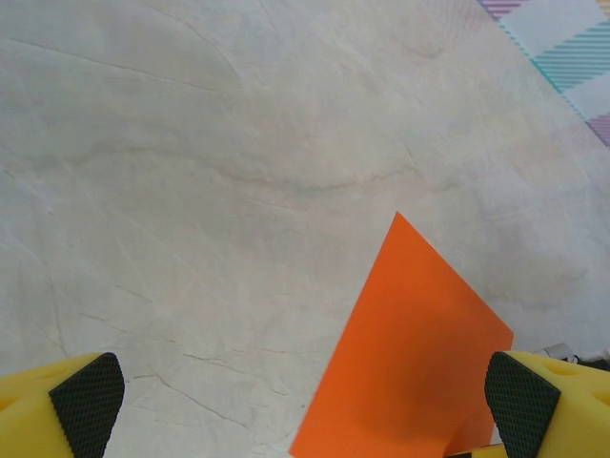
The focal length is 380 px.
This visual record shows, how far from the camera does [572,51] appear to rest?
501mm

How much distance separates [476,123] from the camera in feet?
1.293

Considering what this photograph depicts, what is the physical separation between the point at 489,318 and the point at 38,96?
379mm

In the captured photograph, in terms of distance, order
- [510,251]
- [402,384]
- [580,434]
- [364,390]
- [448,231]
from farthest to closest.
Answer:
[510,251], [448,231], [402,384], [364,390], [580,434]

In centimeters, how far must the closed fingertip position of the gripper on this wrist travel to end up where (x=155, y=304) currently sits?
12.4

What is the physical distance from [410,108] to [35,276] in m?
0.305

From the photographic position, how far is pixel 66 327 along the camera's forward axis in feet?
0.554

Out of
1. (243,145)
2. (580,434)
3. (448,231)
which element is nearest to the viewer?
(580,434)

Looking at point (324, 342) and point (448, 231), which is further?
point (448, 231)

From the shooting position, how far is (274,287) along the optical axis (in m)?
0.230

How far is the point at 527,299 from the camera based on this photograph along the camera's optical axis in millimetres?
393

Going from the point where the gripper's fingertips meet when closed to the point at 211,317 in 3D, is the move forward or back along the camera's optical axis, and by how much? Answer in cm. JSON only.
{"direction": "forward", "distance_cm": 11.3}

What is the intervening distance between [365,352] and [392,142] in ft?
0.559

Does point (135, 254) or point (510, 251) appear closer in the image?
point (135, 254)

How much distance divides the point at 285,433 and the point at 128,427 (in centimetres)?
8.9

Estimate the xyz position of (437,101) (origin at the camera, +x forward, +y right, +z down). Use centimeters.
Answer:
(36.1, 13.3, -12.5)

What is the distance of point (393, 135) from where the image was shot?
0.316 m

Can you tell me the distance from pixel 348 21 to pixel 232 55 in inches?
4.86

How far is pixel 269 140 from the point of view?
0.246m

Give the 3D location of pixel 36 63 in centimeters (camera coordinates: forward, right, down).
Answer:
(18.0, -12.7, -8.1)

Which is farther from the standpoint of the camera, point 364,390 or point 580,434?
point 364,390

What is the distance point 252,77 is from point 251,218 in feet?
0.312

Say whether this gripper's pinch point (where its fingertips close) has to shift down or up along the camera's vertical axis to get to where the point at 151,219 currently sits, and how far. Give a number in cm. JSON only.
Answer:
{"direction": "up", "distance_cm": 4.1}

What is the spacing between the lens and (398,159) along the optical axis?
1.032 ft

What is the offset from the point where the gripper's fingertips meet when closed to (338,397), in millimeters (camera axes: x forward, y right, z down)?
(151, 25, 74)

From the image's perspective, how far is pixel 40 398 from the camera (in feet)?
0.220

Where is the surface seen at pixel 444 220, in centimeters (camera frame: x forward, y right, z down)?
(33.6, 13.0, -0.8)
